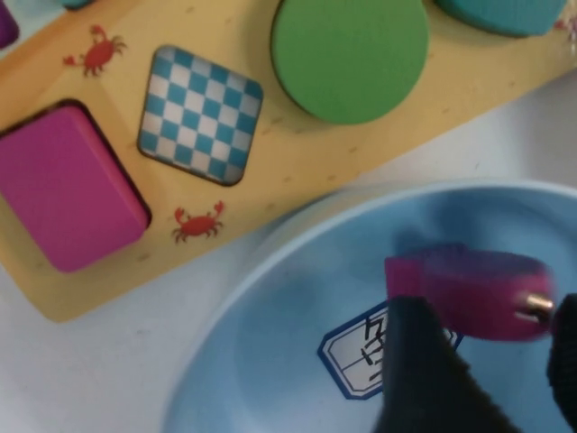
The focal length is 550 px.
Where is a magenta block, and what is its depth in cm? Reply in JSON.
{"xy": [68, 185], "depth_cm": 12.6}
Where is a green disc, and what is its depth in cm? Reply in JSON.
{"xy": [351, 54], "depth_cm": 12.3}
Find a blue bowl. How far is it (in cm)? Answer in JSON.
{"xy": [271, 343], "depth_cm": 15.4}
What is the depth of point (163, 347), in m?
0.154
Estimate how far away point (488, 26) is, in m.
0.130
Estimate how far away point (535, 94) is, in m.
0.146
